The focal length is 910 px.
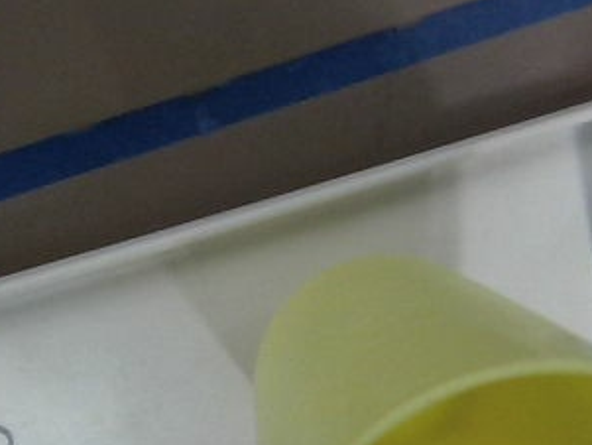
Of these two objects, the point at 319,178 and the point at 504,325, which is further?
the point at 319,178

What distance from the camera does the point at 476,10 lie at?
216mm

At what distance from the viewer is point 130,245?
19.8 cm

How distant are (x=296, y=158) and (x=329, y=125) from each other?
0.036ft

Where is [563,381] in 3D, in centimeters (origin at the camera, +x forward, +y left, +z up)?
(19.0, -5.3, -3.2)

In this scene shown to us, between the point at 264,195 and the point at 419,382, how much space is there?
0.272ft

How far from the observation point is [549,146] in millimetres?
227

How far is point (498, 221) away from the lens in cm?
22.8

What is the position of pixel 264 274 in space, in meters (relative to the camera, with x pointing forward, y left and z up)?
(0.214, 0.007, -0.012)

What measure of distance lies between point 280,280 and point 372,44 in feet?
0.192

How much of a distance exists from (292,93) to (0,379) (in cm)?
9.2

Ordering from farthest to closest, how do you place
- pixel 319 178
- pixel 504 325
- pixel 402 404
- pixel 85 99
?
pixel 319 178 → pixel 85 99 → pixel 504 325 → pixel 402 404

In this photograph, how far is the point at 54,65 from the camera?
188 mm

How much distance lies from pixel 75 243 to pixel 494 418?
0.101 meters

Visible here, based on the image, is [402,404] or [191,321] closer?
[402,404]

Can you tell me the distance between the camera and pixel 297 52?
205mm

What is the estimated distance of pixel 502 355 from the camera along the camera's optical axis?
0.469 ft

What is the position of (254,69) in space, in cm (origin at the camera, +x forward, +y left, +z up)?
(20.3, 0.9, 3.4)

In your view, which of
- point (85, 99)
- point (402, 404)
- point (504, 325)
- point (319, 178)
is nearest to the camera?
point (402, 404)

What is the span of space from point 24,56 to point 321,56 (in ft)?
0.216

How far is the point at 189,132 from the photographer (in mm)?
202

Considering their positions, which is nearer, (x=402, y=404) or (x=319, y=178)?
(x=402, y=404)

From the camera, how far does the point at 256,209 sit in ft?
0.671
